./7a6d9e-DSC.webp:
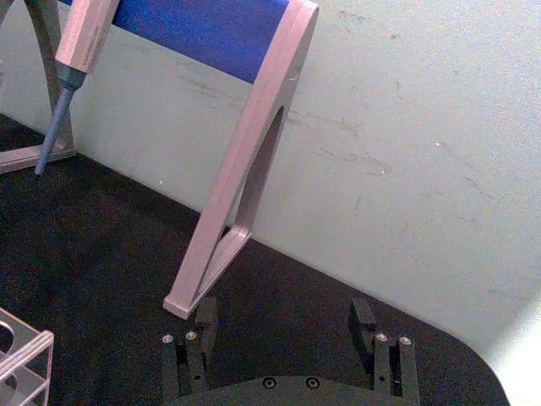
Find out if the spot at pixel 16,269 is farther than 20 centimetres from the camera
Yes.
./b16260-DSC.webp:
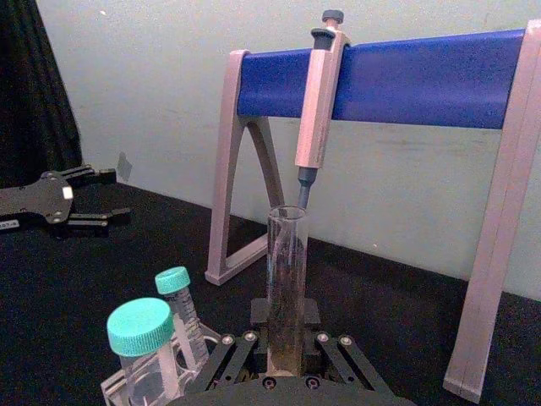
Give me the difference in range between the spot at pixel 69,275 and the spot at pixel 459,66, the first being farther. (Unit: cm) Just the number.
20.8
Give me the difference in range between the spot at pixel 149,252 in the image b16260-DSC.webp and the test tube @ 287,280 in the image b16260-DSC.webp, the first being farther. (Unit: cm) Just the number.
37.4
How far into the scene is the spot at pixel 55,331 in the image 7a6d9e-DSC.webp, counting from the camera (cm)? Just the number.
24.7
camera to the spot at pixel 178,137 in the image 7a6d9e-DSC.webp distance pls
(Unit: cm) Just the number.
44.0
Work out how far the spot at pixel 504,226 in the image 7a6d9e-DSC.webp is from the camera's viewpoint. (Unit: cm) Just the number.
36.5
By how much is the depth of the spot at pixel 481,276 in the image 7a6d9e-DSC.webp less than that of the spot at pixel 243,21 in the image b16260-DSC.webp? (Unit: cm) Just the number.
9.2
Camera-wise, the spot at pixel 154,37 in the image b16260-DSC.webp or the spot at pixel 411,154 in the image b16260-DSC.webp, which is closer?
spot at pixel 411,154 in the image b16260-DSC.webp
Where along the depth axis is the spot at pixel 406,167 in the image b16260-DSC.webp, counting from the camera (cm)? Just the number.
40.9
